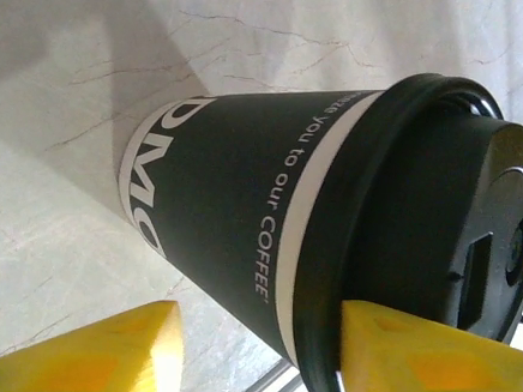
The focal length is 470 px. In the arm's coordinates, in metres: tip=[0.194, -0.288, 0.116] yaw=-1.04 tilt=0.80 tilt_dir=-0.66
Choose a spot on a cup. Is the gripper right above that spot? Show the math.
Cup: pixel (239, 194)
Where the gripper would land: (61, 213)
Error right in the picture ~ 0.013 m
Error up in the picture ~ 0.020 m
Picture right, in the arm's axes = (cos(yaw), sin(yaw)) = (cos(-1.04), sin(-1.04)) = (0.506, -0.862)
Picture up, in the arm's axes = (-sin(yaw), cos(yaw)) = (0.862, 0.506)
Move = error right * picture right + error up * picture up = 0.013 * (0.506, -0.862) + 0.020 * (0.862, 0.506) = (0.024, -0.001) m
Target = tip + move = (0.194, -0.288) + (0.024, -0.001) = (0.218, -0.289) m
Distance to move = sqrt(0.024**2 + (-0.001)**2) = 0.024 m
Lined up (within 0.02 m)? 0.024 >= 0.02, so no
